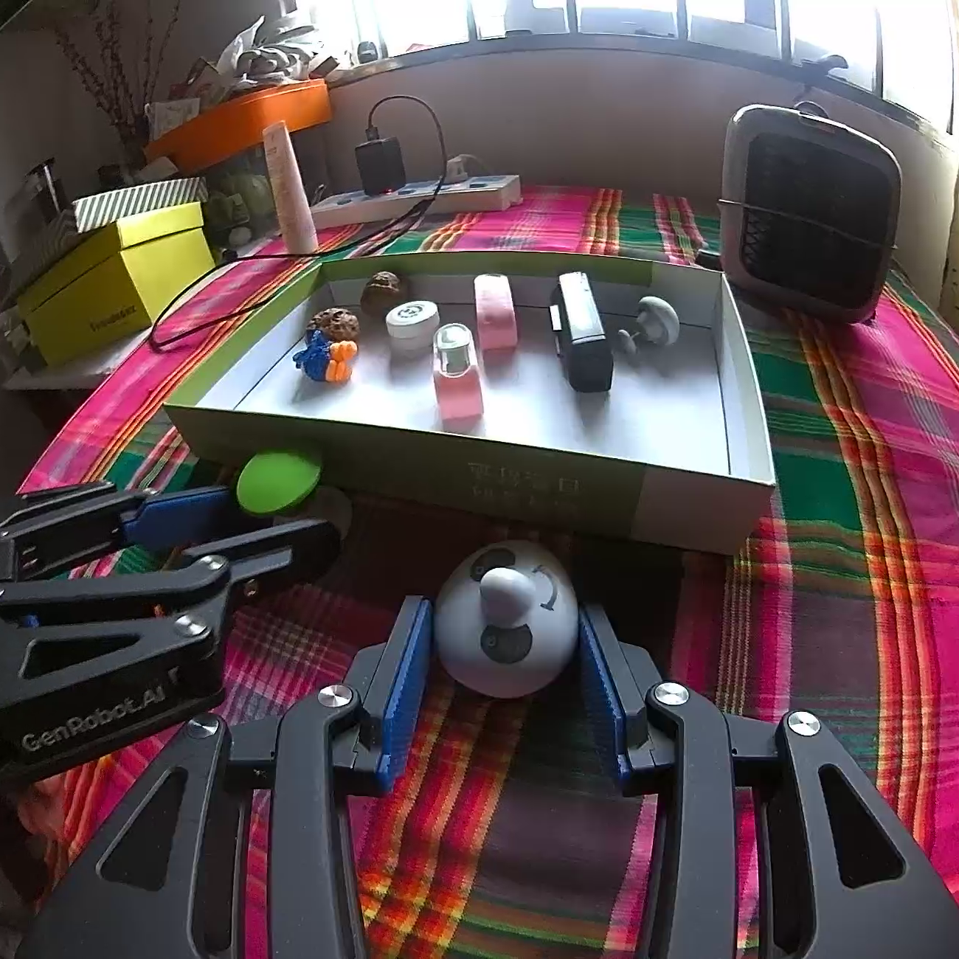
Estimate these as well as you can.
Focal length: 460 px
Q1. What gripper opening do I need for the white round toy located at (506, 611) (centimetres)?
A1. 3.7 centimetres

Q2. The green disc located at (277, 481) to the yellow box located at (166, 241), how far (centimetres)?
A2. 45.8 centimetres

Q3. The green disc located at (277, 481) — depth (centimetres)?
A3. 13.5 centimetres

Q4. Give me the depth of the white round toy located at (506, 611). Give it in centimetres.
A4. 10.8 centimetres

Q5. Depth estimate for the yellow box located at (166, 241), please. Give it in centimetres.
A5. 34.6 centimetres

